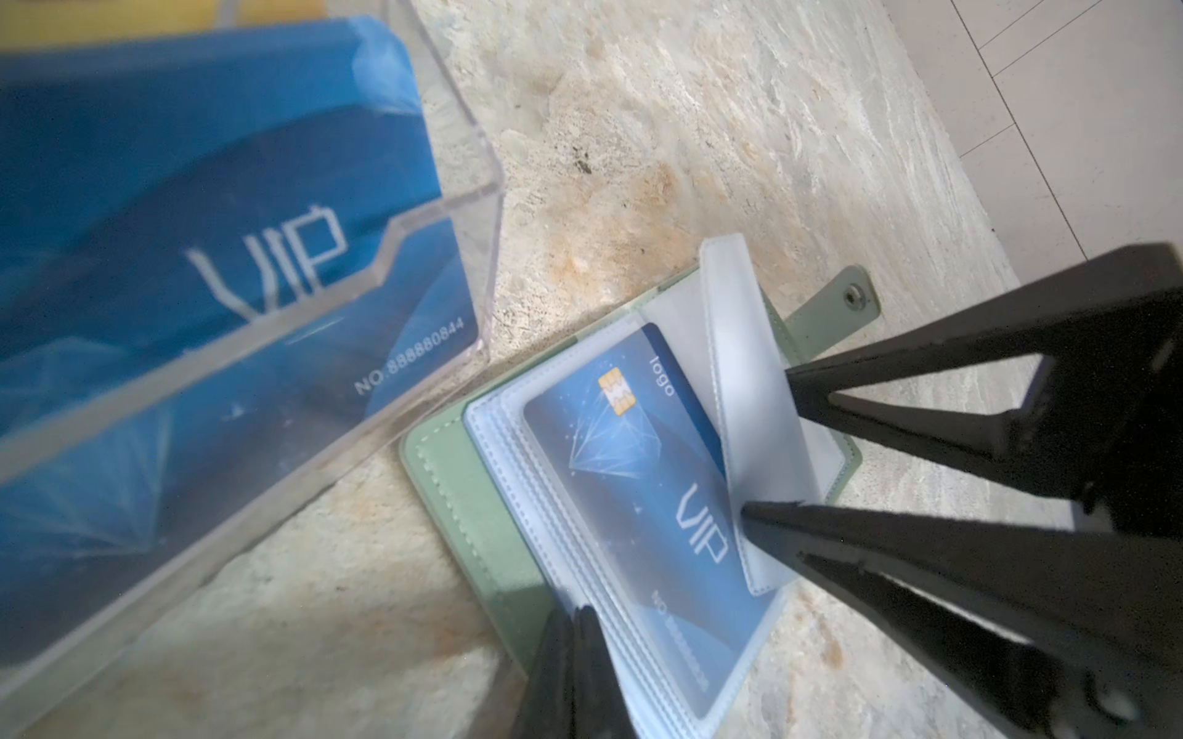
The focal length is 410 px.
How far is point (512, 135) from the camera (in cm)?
14.1
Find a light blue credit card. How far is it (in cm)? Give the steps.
Position in the image: (621, 429)
Endpoints: (587, 363), (743, 654)
Span in pixels = √((743 - 587)² + (654 - 363)²) = 330 px
Physical span ≈ 8.6 cm
Depth = focal length · physical span / span in pixels = 410 · 8.6 / 330 = 10.7 cm
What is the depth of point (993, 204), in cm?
51.4
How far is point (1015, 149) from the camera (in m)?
0.498
